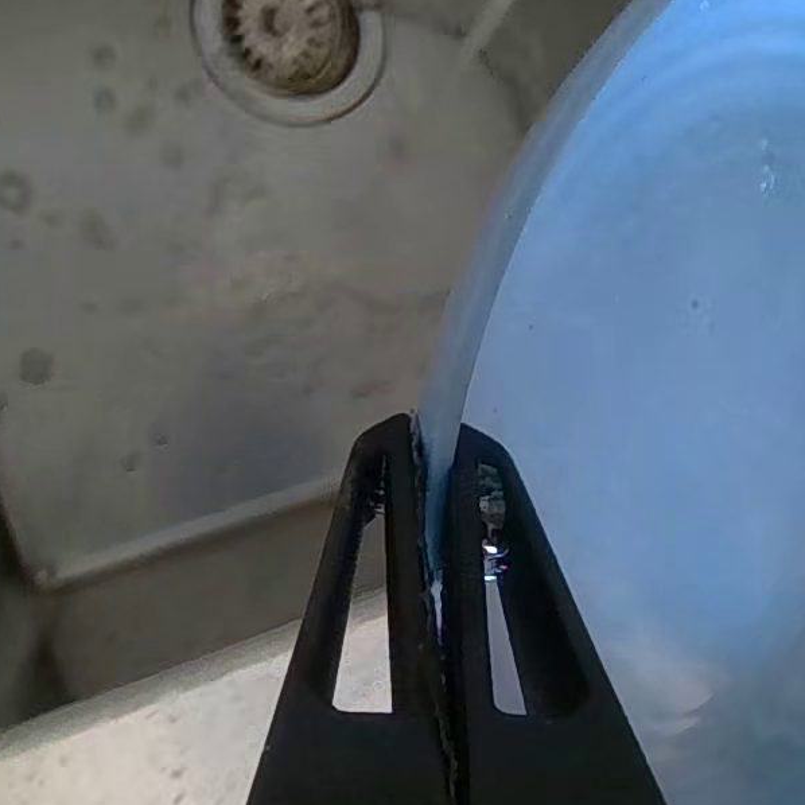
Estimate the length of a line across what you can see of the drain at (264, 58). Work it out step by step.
Physical size: about 10.7 cm
Edge pixels: (202, 58), (381, 58)
Size in the image = 381 - 202 = 179 px
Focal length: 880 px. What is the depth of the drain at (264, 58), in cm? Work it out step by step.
Distance from the camera = focal length * physical size / size in the image = 880 * 10.7 / 179 = 52.6 cm
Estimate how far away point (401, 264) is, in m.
0.532
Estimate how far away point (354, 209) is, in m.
0.524
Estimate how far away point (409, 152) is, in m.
0.531
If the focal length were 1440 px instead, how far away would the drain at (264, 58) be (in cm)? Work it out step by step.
Distance from the camera = focal length * physical size / size in the image = 1440 * 10.7 / 179 = 86.1 cm
